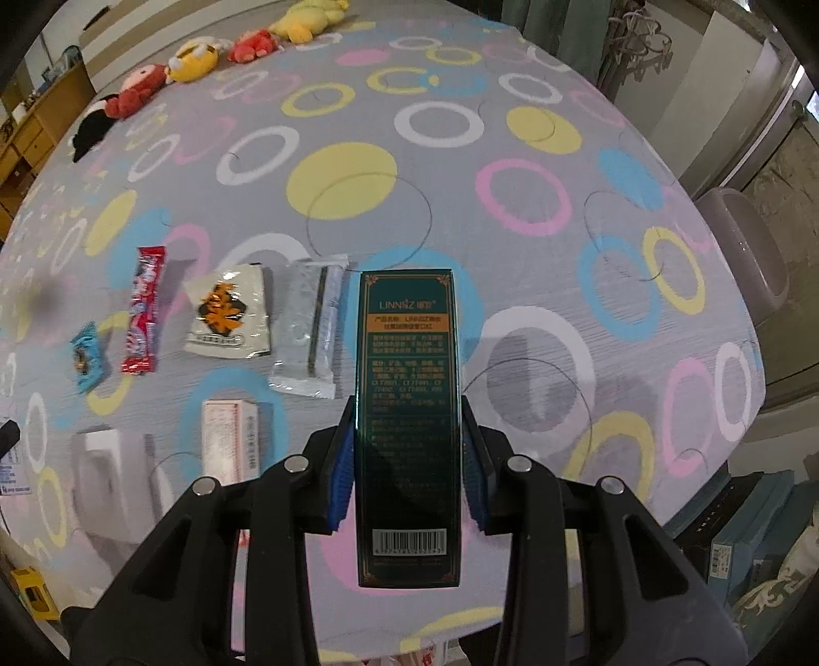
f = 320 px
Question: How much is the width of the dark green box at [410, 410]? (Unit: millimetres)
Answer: My estimate is 35 millimetres.

